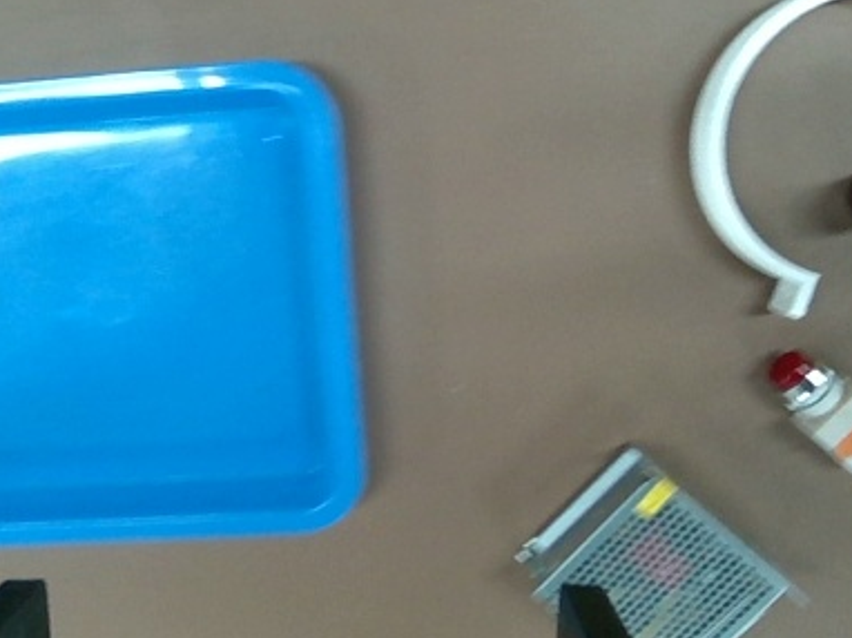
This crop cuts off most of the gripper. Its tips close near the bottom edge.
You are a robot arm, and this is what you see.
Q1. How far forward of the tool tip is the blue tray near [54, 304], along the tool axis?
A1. approximately 34.5 centimeters

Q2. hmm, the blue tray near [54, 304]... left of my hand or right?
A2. left

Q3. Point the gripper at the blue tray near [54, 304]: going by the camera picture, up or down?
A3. up

